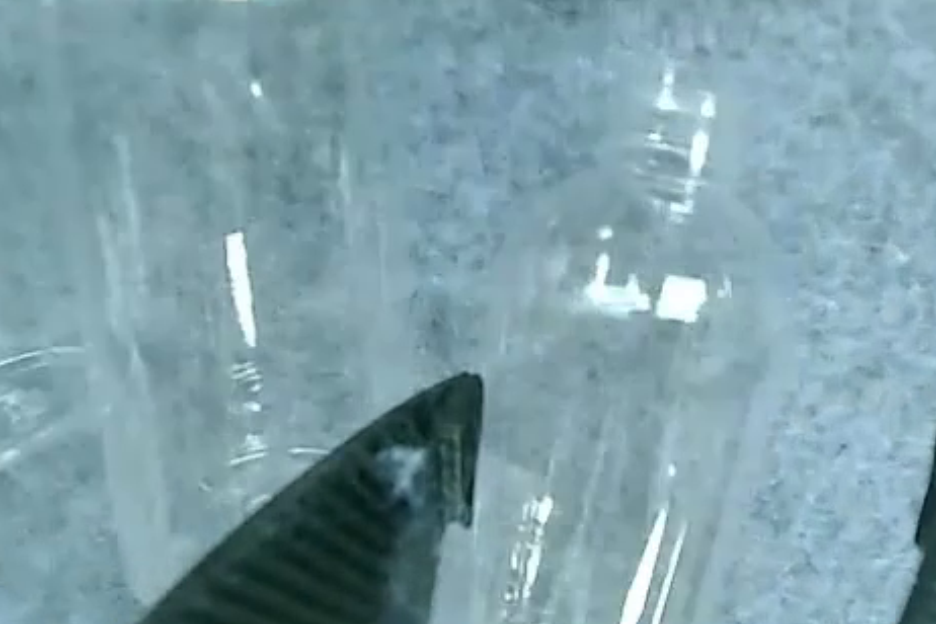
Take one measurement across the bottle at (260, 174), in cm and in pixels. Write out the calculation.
Real size ≈ 4.7 cm
Endpoints: (63, 174), (367, 174)
Size in the image = 367 - 63 = 304 px
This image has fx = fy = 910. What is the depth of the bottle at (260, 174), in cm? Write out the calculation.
Depth = focal length × real size / size in the image = 910 × 4.7 / 304 = 14.1 cm
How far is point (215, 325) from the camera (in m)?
0.150
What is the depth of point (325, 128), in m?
0.137
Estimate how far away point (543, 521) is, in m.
0.163
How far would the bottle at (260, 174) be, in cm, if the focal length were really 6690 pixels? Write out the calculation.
Depth = focal length × real size / size in the image = 6690 × 4.7 / 304 = 103.4 cm
